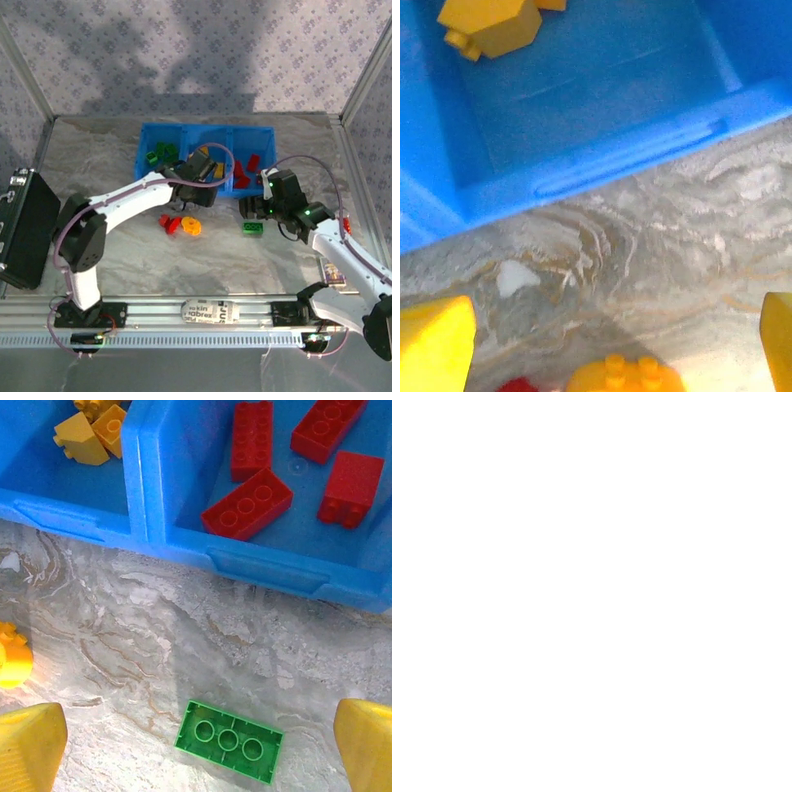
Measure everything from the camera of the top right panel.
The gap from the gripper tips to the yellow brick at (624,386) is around 93 millimetres.
